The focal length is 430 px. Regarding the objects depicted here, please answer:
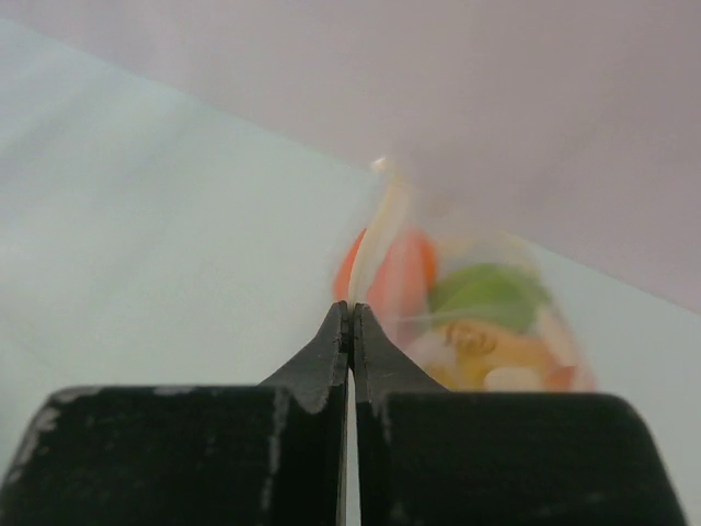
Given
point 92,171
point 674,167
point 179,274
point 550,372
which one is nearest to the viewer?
point 674,167

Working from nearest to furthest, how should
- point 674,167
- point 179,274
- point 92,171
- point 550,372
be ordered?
1. point 674,167
2. point 550,372
3. point 179,274
4. point 92,171

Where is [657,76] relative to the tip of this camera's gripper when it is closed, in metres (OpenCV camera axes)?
(0.186, -0.133, 0.110)

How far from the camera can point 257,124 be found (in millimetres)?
514

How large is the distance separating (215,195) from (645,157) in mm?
390

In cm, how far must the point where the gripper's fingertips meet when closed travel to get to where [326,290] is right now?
24.9

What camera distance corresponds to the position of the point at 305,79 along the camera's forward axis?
0.418 m

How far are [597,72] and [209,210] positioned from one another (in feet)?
1.183

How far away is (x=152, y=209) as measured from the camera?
0.449 m

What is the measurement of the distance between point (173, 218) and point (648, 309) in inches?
18.39

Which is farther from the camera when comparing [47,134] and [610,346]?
[47,134]

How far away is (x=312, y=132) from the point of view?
0.474 meters

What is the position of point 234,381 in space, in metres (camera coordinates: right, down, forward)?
(-0.100, 0.096, 0.354)

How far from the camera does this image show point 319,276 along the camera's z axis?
0.405 meters

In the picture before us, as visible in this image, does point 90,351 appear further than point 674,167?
Yes

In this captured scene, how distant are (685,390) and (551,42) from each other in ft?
0.964

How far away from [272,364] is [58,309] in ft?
0.685

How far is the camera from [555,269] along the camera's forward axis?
16.13 inches

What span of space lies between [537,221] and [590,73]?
153mm

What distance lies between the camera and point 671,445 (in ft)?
1.066

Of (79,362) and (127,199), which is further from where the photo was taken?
(127,199)

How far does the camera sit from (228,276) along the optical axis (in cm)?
40.6

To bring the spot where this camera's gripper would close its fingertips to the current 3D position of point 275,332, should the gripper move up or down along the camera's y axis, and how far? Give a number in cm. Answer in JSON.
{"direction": "down", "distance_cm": 4.1}

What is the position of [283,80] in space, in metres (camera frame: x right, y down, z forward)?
(-0.074, -0.189, 0.435)

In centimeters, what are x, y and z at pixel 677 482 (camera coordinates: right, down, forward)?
(23.7, 15.9, 31.2)

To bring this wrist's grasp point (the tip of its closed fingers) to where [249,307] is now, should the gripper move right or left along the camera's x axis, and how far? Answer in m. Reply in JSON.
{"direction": "left", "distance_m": 0.095}

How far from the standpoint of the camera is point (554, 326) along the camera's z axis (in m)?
0.376
